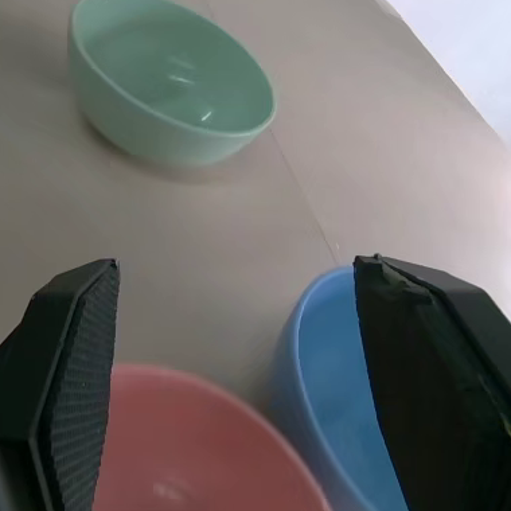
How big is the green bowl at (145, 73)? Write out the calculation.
Real size ≈ 11.4 cm
Endpoints: (68, 31), (258, 136)
Size in the image = sqrt((258 - 68)^2 + (136 - 31)^2) = 217 px
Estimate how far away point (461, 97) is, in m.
0.755
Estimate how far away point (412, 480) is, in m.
0.074
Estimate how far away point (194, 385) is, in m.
0.178
